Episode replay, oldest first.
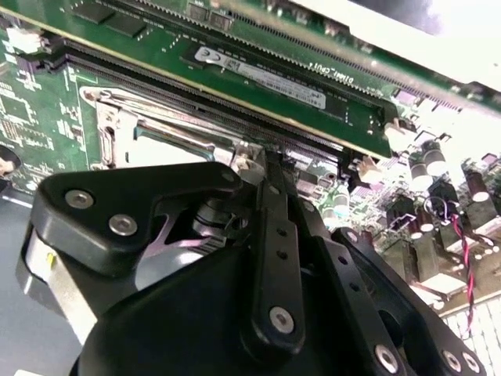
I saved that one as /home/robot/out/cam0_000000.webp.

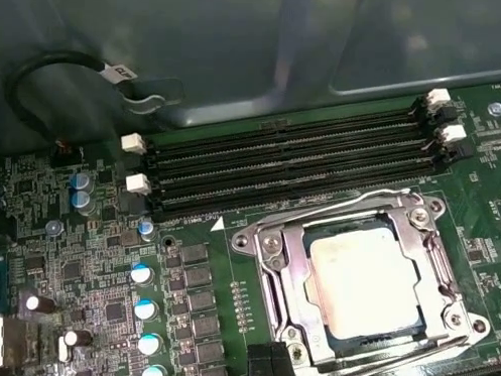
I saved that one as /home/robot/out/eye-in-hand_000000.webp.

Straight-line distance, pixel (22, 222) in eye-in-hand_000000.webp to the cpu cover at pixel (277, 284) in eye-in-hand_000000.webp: 11.8 cm.
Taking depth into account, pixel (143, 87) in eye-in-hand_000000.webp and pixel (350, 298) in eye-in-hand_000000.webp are 12.6 cm apart.
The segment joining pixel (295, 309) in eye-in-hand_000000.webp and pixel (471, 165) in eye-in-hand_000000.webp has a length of 11.7 cm.
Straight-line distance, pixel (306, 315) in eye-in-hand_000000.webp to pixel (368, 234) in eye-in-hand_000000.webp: 4.5 cm.
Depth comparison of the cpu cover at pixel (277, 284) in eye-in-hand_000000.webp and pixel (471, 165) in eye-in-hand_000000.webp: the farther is pixel (471, 165) in eye-in-hand_000000.webp.
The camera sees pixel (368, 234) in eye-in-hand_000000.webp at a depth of 17.6 cm.
